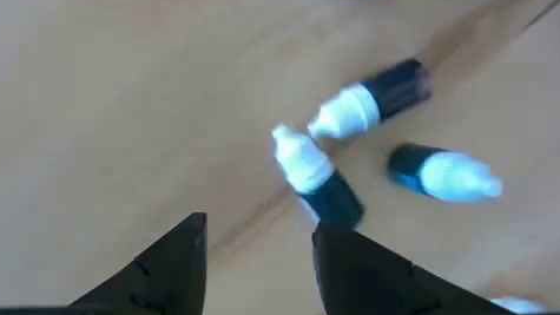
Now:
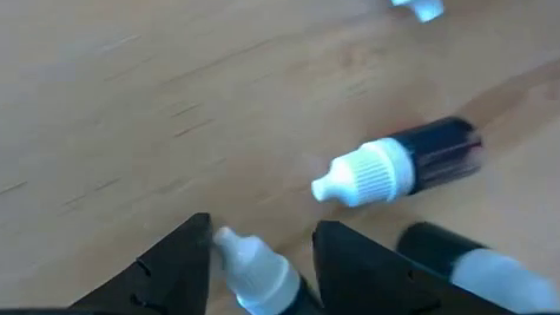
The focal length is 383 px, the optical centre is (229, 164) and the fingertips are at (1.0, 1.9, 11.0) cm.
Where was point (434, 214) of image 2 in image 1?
[409, 134]
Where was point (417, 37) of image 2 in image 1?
[370, 6]
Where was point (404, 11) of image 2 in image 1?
out of view
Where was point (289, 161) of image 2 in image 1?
[288, 113]
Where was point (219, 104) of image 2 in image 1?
[232, 84]
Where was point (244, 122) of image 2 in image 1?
[251, 92]
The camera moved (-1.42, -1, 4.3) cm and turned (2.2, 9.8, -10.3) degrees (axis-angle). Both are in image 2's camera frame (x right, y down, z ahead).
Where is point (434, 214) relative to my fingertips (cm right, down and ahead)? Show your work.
Match in image 1: (409, 134)
Lens distortion: small
Corrected for the turn = (409, 134) rotated by (-2.2, -9.8, 10.3) degrees = (335, 175)
Shift in x = 335 - 434 = -99 px
Pixels from centre = 335 - 229 = 106 px
Depth = (focal length × move right - pixels from centre × move ahead) / shift = (383 × (-1.42) - 106 × 4.3) / (-99) = (-543.86 - 455.8) / (-99) = -999.66 / (-99) = 10.1 cm
Right of the camera = (x - centre x) × depth / focal length = (434 - 229) × 10.1 / 383 = 5.4 cm
Down from the camera = (y - centre y) × depth / focal length = (214 - 164) × 10.1 / 383 = 1.3 cm
From the fingertips = (right, down, depth) - fingertips = (5.4, 1.3, 10.1) - (1.0, 1.9, 11.0) = (4.4, -0.6, -0.9) cm
Would closing now pinch that exact spot? maybe
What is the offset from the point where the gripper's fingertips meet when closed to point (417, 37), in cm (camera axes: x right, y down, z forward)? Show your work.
Match in image 1: (370, 6)
Lens distortion: small
Corrected for the turn = (370, 6) rotated by (-2.2, -9.8, 10.3) degrees = (321, 51)
Shift in x = 321 - 417 = -96 px
Pixels from centre = 321 - 229 = 92 px
Depth = (focal length × move right - pixels from centre × move ahead) / shift = (383 × (-1.42) - 92 × 4.3) / (-96) = (-543.86 - 395.6) / (-96) = -939.46 / (-96) = 9.8 cm
Right of the camera = (x - centre x) × depth / focal length = (417 - 229) × 9.8 / 383 = 4.8 cm
Down from the camera = (y - centre y) × depth / focal length = (37 - 164) × 9.8 / 383 = -3.2 cm
From the fingertips = (right, down, depth) - fingertips = (4.8, -3.2, 9.8) - (1.0, 1.9, 11.0) = (3.8, -5.1, -1.2) cm
Would closing now pinch that exact spot? no
